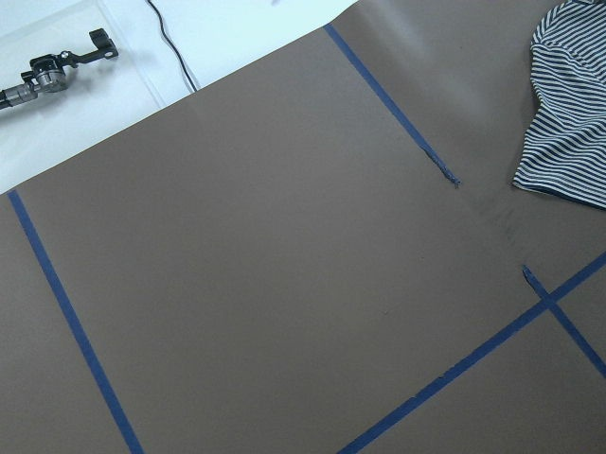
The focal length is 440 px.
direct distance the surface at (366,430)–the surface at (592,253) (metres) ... 0.294
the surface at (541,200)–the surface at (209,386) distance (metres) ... 0.390
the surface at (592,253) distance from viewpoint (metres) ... 0.454
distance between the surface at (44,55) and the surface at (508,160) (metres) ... 0.644
